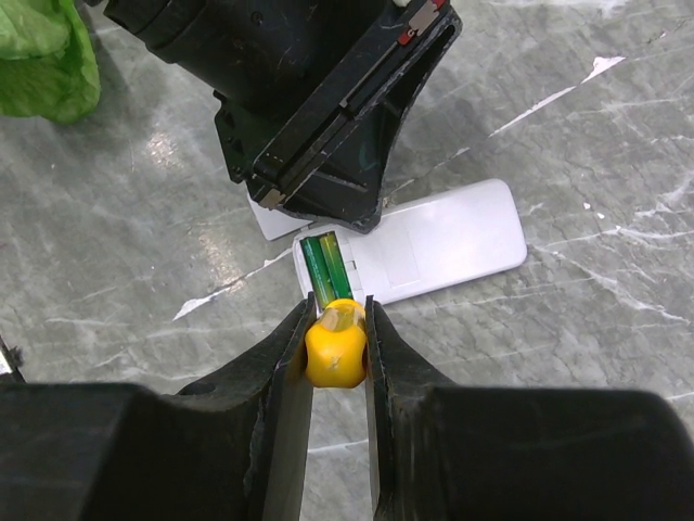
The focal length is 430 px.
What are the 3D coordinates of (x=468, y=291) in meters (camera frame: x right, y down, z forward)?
(0.071, 0.021, 0.264)

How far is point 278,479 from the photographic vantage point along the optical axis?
88mm

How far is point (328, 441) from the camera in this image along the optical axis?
262 mm

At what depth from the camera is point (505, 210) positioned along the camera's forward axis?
0.25m

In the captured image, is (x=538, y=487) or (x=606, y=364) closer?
(x=538, y=487)

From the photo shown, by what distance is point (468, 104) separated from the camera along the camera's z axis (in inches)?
10.56

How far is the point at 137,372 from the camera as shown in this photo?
26.5cm

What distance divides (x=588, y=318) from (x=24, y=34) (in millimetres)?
346

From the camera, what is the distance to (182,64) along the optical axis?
5.48 inches

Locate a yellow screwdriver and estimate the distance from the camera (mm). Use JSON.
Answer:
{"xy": [334, 350], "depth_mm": 111}

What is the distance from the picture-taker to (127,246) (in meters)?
0.27

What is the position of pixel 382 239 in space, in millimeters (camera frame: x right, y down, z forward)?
(16, -11, 249)

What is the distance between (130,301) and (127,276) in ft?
0.05

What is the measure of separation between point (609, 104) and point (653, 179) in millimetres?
54

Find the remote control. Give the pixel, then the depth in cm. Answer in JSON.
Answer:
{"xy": [445, 245], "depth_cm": 24.8}

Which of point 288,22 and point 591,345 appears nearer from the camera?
point 288,22

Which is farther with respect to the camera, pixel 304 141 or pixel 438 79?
pixel 438 79

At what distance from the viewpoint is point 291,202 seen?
189mm

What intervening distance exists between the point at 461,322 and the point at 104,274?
226mm
